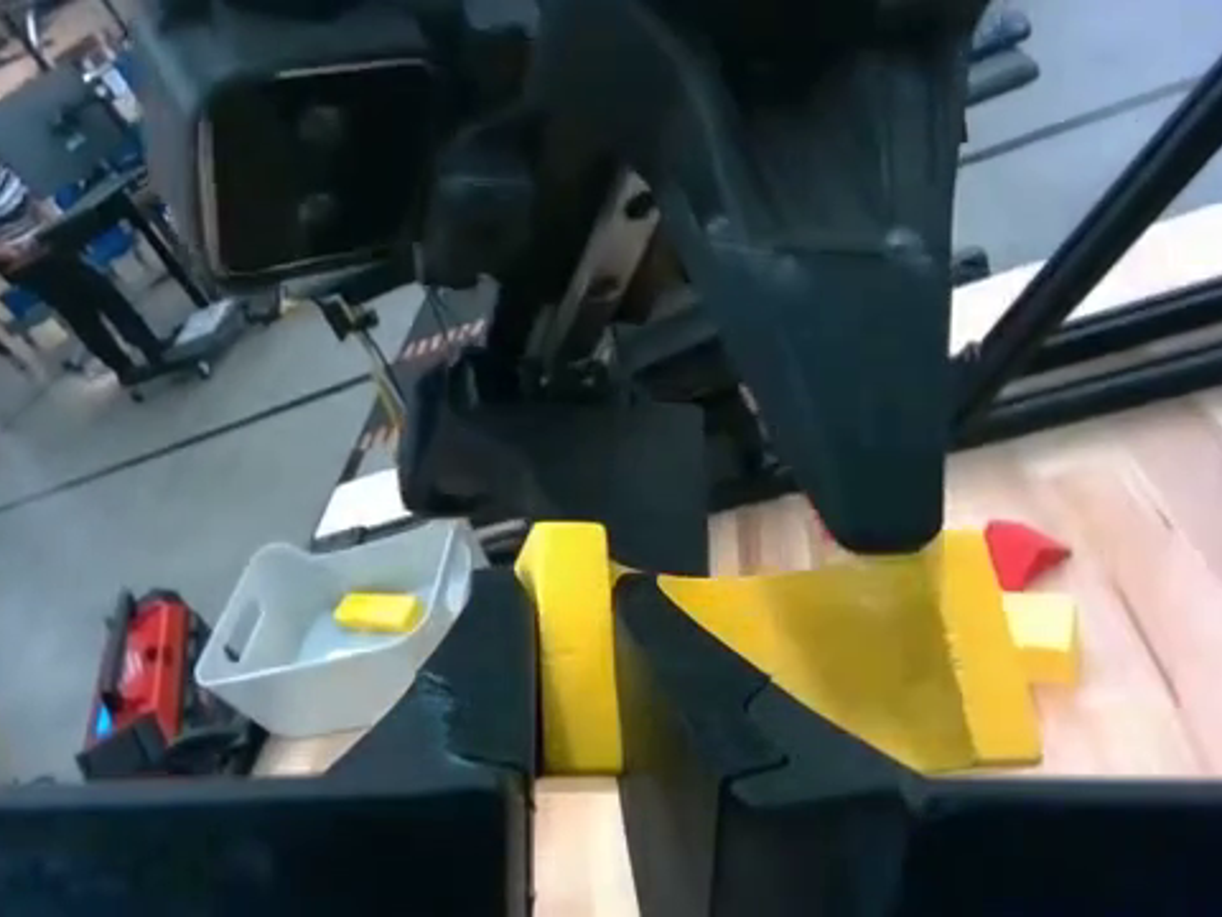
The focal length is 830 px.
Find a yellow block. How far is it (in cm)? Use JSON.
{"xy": [563, 569], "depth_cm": 9.9}
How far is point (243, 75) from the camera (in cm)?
12.3
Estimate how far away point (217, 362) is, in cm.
447.4
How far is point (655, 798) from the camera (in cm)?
8.3
